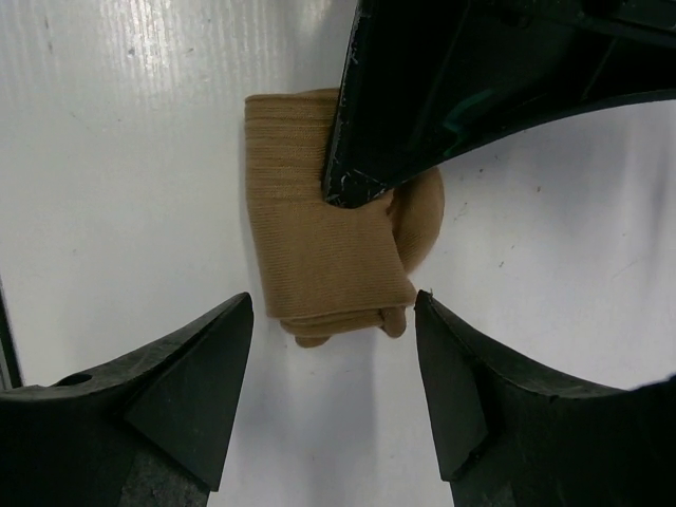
<question>Tell me how far the end effector's fingertips are from the tan sock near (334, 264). Measure in mm. Roughly is fine.</question>
<answer>14 mm</answer>
